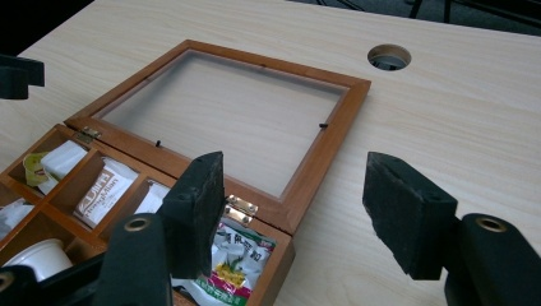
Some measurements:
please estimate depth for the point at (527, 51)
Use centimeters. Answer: 30.8
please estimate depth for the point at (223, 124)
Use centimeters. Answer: 31.0
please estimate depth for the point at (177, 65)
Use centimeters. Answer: 37.8
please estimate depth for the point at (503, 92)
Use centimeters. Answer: 28.2
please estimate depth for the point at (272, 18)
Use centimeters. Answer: 41.0
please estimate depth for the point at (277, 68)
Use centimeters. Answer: 32.5
